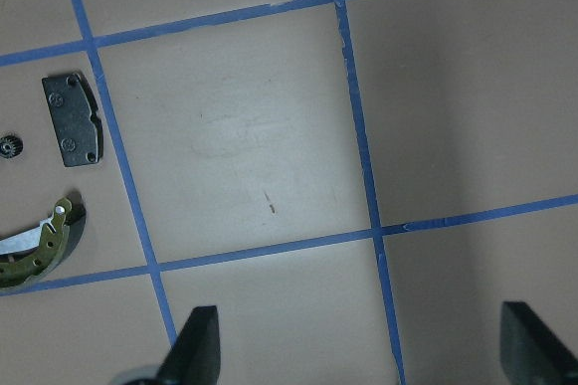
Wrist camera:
<question>Align with the small black bearing gear: left or right?</question>
<answer>left</answer>
<question>Give me the range from the camera to the small black bearing gear. (in millimeters) Number only.</question>
<answer>456</answer>
